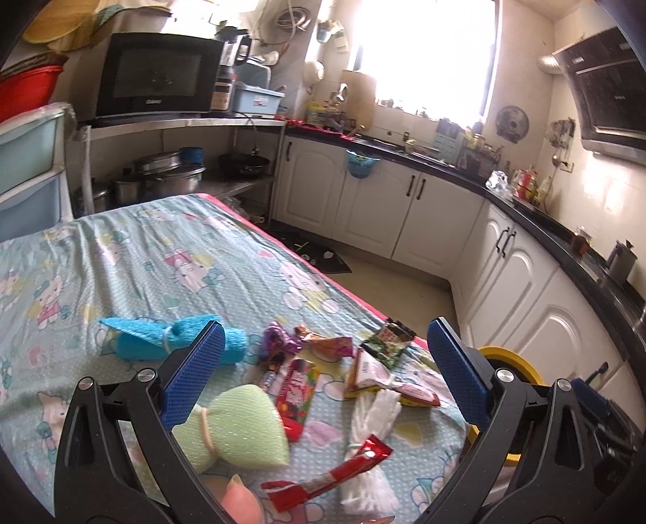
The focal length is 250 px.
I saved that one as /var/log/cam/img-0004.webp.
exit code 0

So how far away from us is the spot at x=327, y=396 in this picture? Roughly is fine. 24 centimeters
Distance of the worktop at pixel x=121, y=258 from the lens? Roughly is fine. 33 centimeters
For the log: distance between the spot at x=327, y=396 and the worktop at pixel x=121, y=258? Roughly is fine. 40 centimeters
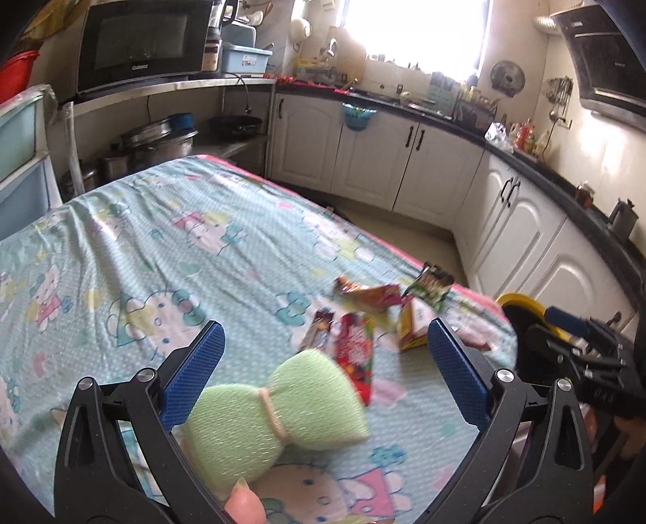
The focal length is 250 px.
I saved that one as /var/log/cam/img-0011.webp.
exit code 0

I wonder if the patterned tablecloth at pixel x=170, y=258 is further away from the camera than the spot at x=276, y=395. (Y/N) Y
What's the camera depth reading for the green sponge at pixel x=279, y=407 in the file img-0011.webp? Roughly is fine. 14 centimeters
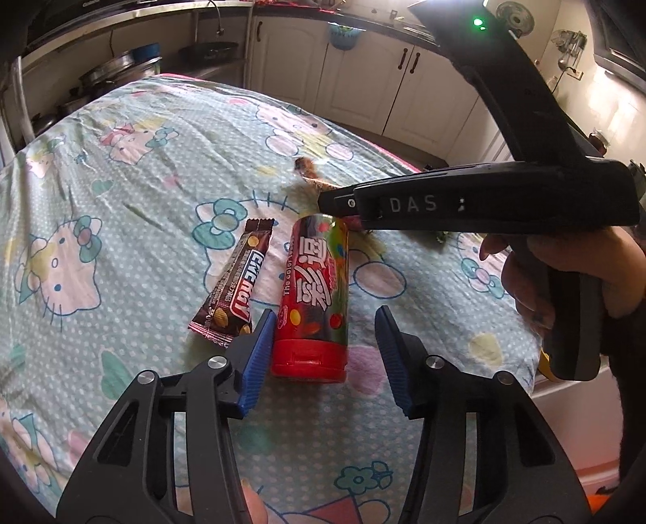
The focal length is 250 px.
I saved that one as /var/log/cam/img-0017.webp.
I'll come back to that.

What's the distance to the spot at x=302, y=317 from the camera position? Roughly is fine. 11 centimeters
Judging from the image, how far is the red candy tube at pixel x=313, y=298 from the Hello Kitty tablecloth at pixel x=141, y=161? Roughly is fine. 20 centimeters
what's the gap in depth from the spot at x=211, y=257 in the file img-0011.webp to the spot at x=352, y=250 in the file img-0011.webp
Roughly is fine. 6 centimeters
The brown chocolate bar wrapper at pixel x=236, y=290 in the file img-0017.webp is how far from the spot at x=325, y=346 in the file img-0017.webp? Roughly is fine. 5 centimeters
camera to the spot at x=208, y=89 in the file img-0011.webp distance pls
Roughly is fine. 113 centimeters
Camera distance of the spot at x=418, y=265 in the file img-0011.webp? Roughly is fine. 36 centimeters
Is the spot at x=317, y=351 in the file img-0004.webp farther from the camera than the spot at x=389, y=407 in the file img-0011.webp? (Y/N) Y
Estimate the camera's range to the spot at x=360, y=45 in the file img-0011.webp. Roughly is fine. 131 centimeters
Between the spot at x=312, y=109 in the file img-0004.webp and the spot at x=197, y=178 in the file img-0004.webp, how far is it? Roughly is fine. 122 centimeters
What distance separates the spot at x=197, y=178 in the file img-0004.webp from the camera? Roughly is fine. 88 centimeters
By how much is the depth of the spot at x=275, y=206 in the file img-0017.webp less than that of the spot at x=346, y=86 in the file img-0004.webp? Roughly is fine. 123 centimeters
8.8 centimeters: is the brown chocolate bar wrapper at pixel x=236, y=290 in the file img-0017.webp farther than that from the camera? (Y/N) Y
